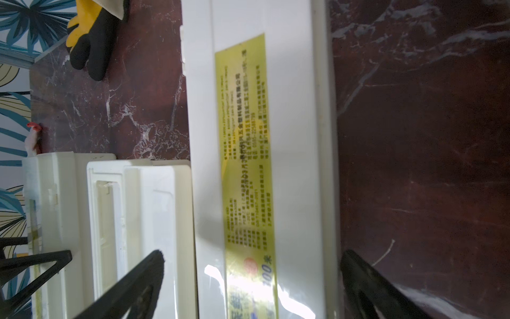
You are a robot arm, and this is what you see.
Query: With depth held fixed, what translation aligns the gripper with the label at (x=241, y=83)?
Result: 5 mm left / 79 mm up
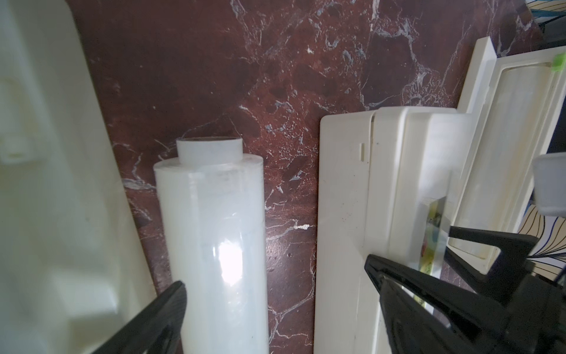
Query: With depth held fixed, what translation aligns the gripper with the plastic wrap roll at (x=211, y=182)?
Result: 39 mm left / 37 mm up
